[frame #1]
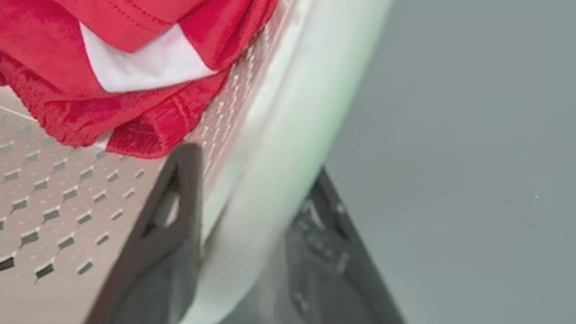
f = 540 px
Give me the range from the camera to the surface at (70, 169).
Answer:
0.210 meters
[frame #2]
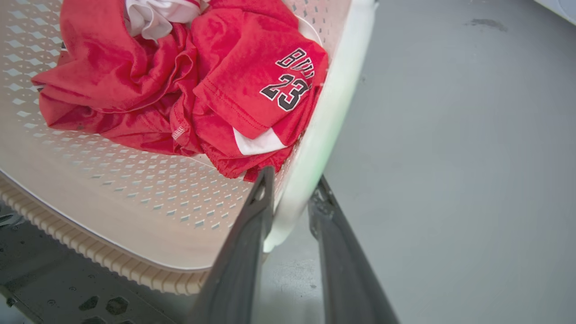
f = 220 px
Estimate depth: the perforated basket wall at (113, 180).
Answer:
0.185 meters
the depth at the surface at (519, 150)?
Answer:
0.230 meters
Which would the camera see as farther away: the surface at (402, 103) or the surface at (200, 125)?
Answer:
the surface at (402, 103)
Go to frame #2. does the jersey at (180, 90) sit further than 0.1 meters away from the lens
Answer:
yes
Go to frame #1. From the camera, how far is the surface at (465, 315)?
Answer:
0.426 meters
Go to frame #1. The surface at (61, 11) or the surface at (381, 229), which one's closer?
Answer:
the surface at (61, 11)
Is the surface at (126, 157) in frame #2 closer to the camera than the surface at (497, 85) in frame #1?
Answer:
yes
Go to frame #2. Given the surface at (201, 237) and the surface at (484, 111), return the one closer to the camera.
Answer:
the surface at (201, 237)
